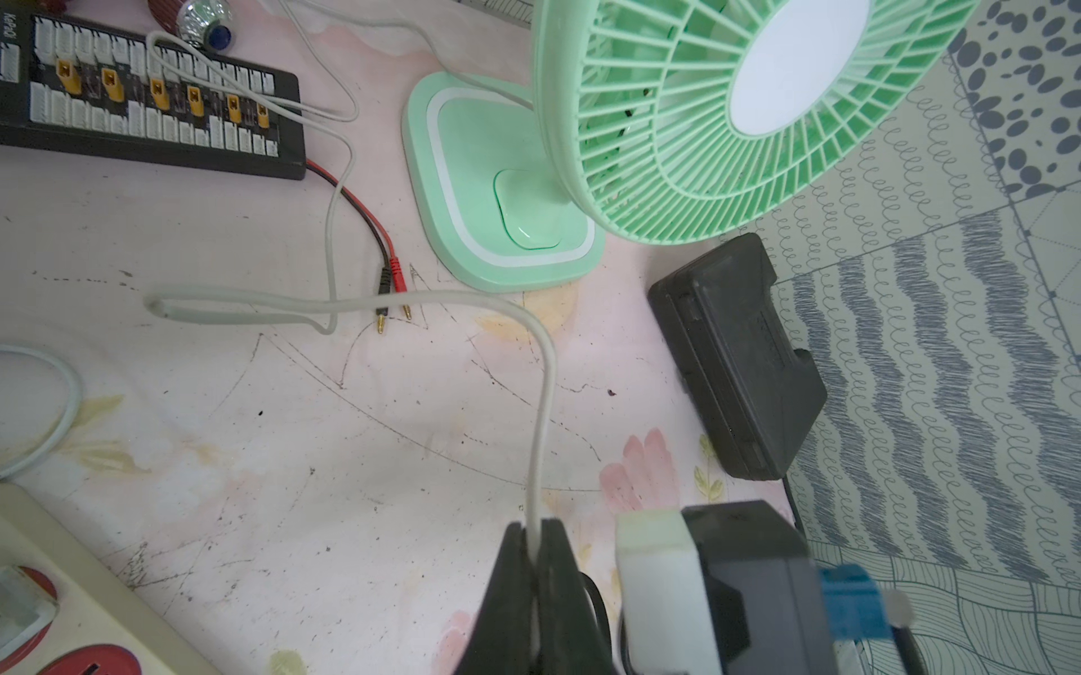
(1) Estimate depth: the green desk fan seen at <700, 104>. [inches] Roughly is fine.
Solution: 7 in.
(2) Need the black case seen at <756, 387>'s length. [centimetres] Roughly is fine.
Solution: 23 cm.
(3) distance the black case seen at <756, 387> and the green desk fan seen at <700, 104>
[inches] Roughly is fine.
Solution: 13 in.
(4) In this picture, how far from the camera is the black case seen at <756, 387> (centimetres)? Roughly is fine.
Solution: 41 cm.
